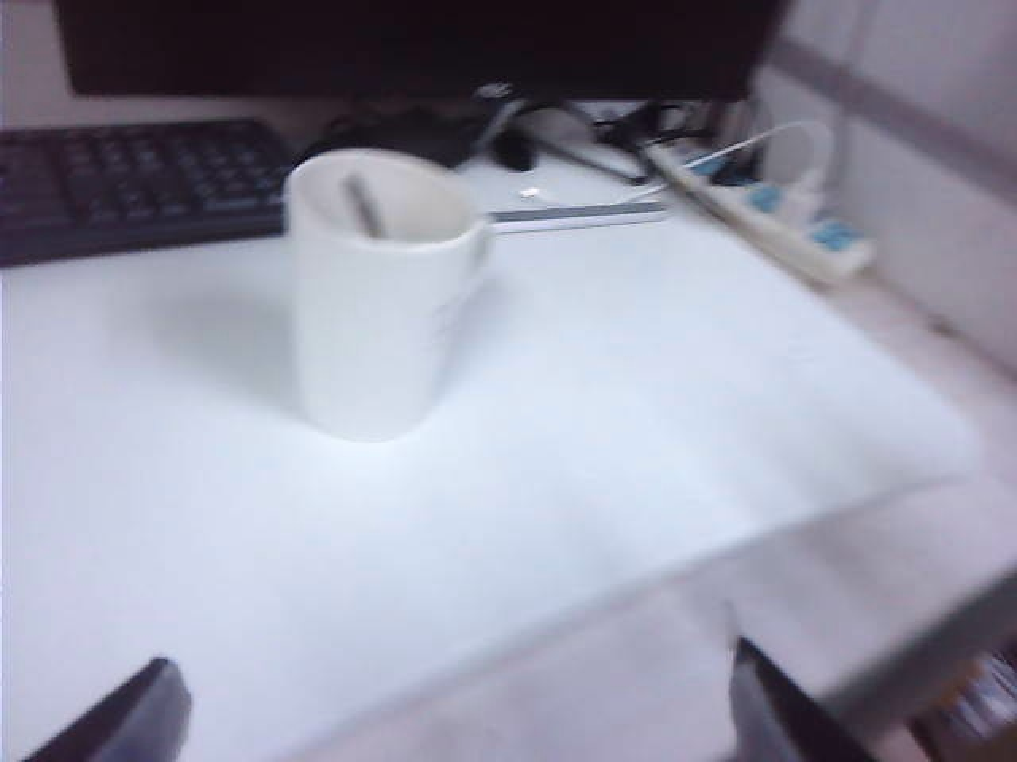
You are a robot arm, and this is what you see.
Does hugging the right side of the frame give more or less clearance from the black keyboard at (132, 186) than hugging the left side?
More.
Is the black keyboard at (132, 186) more or less of a hazard to an arm working on the right side of the view than to one on the left?
Less.
